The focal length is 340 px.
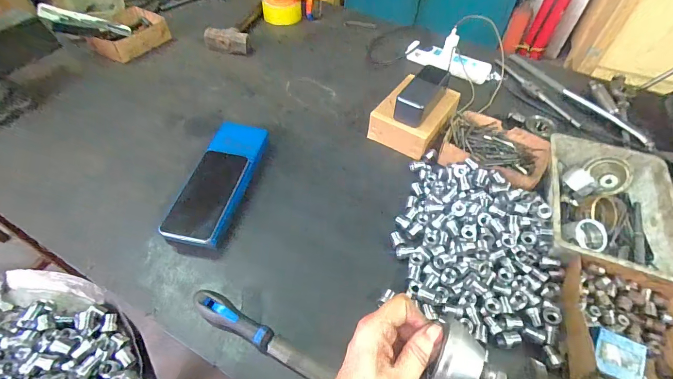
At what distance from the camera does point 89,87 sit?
0.880 metres

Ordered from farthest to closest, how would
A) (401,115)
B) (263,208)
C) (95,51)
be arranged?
(95,51) > (401,115) > (263,208)

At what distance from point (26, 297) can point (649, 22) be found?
237.8 cm

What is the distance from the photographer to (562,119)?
72.7 cm

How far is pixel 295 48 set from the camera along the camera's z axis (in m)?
0.915

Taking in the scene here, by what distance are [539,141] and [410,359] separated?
0.536 m

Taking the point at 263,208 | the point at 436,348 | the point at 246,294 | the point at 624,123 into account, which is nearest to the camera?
the point at 436,348

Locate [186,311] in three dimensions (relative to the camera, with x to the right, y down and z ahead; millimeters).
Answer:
(-196, 159, 444)

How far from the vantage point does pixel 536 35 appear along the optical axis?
2.005 metres

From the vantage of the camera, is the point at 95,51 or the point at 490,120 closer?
the point at 490,120

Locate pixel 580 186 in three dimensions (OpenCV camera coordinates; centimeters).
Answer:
(39.3, -0.5, 54.8)

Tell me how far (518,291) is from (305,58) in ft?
2.353

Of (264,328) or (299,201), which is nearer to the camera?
(264,328)

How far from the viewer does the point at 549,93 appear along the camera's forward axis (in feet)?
2.587

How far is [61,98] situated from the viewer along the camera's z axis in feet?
2.709

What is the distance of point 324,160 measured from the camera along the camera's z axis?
65.6 cm

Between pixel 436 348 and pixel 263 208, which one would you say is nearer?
pixel 436 348

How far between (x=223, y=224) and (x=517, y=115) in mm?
611

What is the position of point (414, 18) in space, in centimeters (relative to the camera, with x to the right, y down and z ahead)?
(47.1, -103.4, 205.4)

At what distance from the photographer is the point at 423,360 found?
25.5 cm

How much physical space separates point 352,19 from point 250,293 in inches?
34.66

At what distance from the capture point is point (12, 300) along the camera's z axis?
1.533ft

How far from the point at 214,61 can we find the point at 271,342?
29.81 inches
